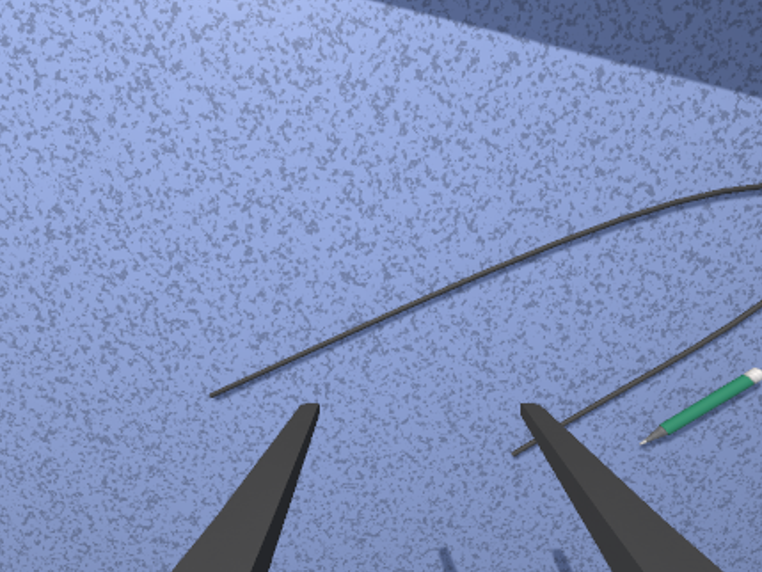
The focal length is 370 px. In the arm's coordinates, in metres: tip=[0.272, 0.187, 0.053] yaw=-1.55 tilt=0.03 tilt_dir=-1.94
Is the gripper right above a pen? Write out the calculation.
Pen: pixel (707, 404)
Where the gripper would land: (401, 314)
Offset right in the picture ~ 0.215 m
Offset up in the picture ~ -0.066 m
Picture right, in the arm's axes = (cos(yaw), sin(yaw)) = (cos(-1.55), sin(-1.55)) = (0.021, -1.000)
Picture up, in the arm's axes = (-sin(yaw), cos(yaw)) = (1.000, 0.021)
Move = offset right * picture right + offset up * picture up = 0.215 * (0.021, -1.000) + (-0.066) * (1.000, 0.021) = (-0.061, -0.216) m
New position = tip + move = (0.272, 0.187) + (-0.061, -0.216) = (0.211, -0.029) m
Distance to move = sqrt((-0.061)**2 + (-0.216)**2) = 0.224 m
Lined up (within 0.02 m)? 0.224 >= 0.02, so no
